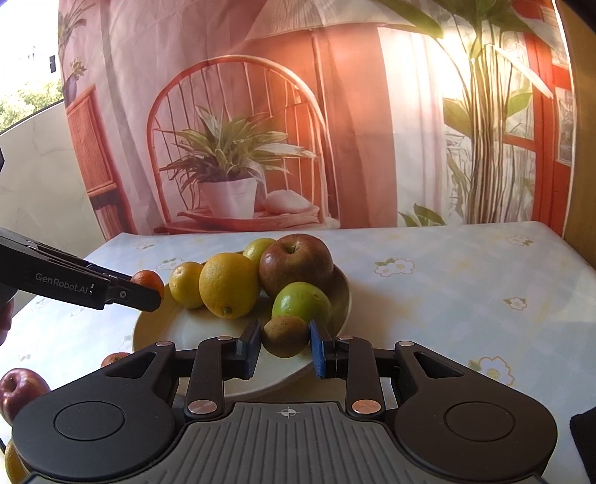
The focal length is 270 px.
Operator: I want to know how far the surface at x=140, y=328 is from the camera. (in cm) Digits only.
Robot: 22.5
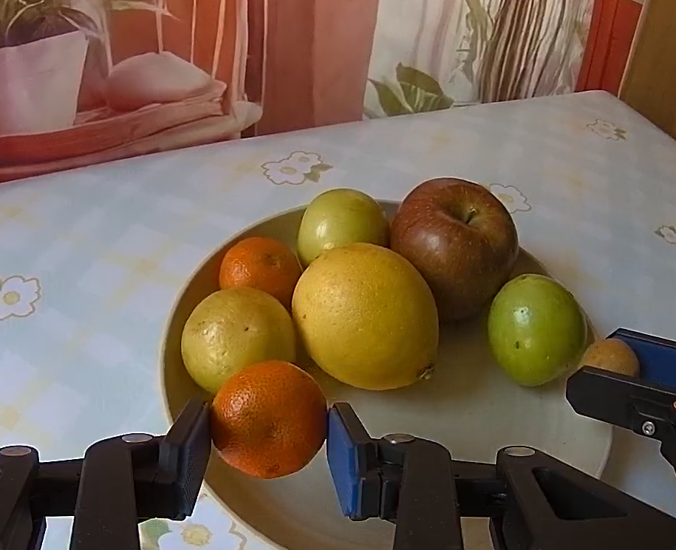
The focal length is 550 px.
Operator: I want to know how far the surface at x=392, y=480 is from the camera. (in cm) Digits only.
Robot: 10.5
